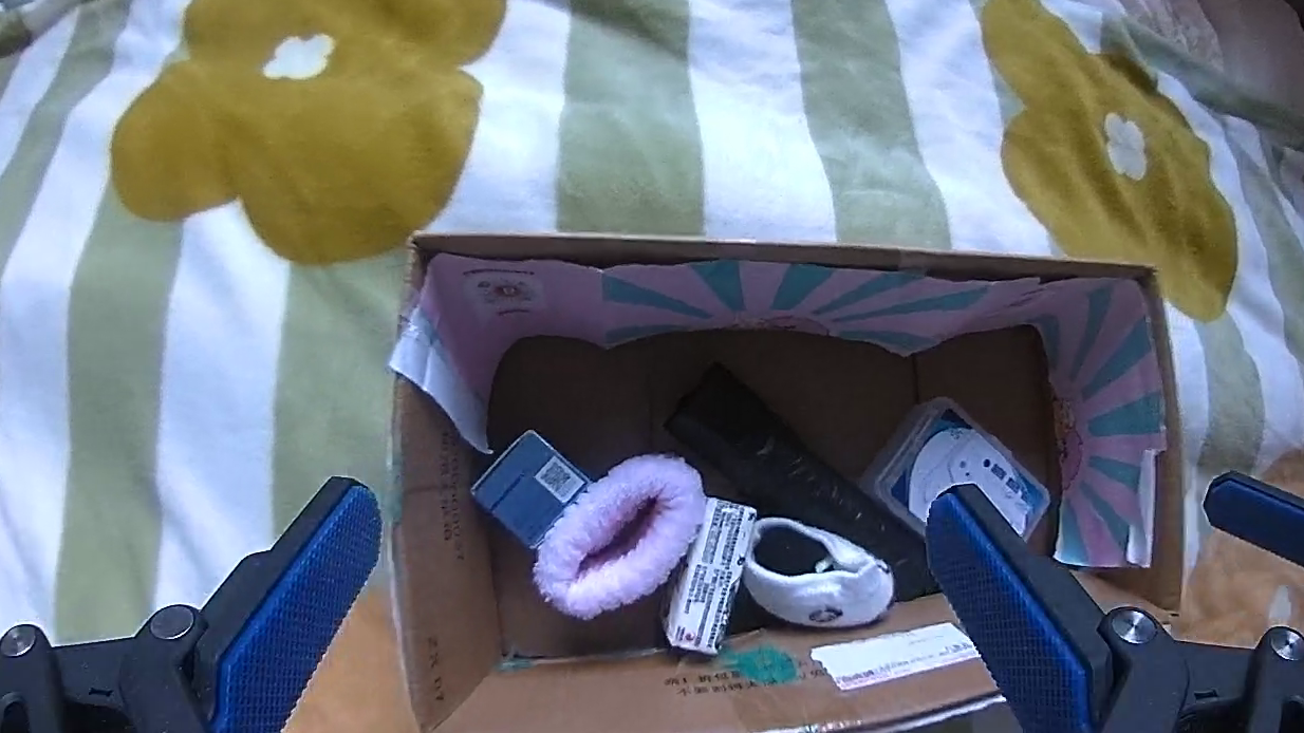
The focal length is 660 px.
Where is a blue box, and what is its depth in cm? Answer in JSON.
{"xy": [535, 486], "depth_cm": 23.1}
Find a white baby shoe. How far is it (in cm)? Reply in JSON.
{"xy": [818, 581], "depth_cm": 22.5}
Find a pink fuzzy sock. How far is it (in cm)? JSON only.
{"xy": [617, 549], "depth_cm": 22.5}
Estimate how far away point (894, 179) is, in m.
0.32
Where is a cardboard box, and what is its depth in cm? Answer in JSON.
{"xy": [623, 712], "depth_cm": 18.3}
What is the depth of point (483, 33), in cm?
32.0
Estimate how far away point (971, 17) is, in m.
0.38
